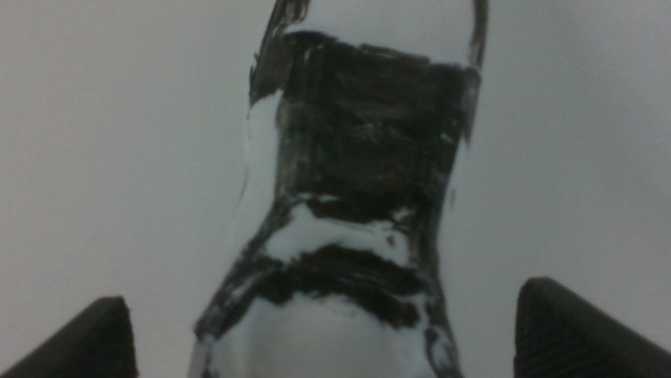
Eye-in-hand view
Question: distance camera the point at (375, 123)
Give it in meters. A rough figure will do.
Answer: I'd estimate 0.13 m.

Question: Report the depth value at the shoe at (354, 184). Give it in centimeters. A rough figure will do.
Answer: The shoe at (354, 184) sits about 13 cm away.

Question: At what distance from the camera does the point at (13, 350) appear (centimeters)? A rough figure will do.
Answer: 18 cm or so.

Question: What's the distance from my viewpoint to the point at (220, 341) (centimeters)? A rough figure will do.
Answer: Its depth is about 12 cm.

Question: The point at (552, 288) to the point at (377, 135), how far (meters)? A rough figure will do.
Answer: Straight line: 0.04 m.

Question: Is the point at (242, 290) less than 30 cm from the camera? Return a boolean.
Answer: true

